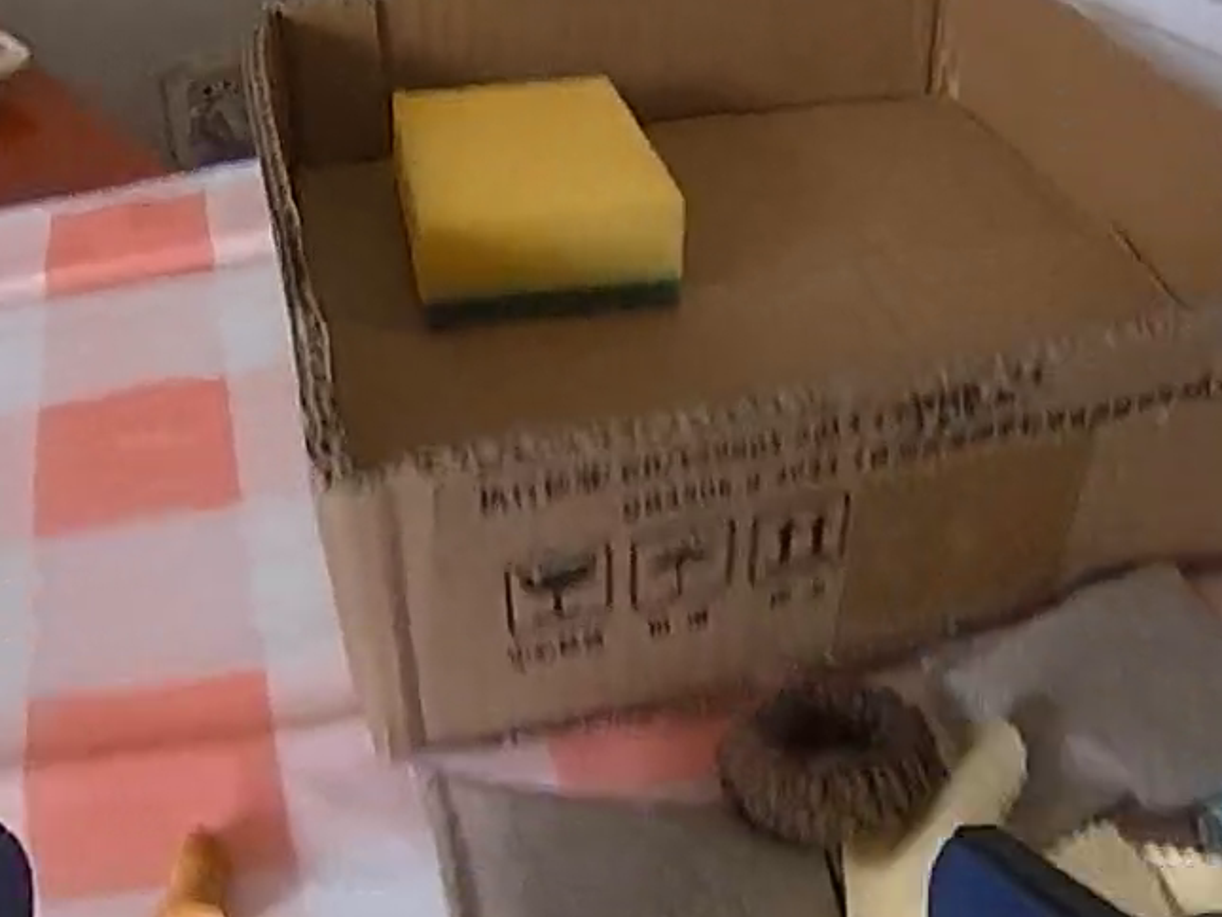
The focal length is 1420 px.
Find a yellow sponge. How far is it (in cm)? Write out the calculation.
Position in the image: (537, 199)
Edges: (401, 209), (676, 185)
Apparent span = √((676 - 401)² + (209 - 185)²) = 276 px
Physical span ≈ 7.1 cm
Depth = focal length × physical span / apparent span = 1420 × 7.1 / 276 = 36.5 cm
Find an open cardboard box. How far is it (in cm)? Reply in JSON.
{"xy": [802, 521], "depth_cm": 26.3}
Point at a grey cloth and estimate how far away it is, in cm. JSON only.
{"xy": [1143, 692], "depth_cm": 26.3}
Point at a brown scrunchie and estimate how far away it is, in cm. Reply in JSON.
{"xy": [830, 758], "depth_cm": 25.6}
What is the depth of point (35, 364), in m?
0.399
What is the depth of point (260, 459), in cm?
36.4
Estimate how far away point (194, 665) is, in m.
0.310
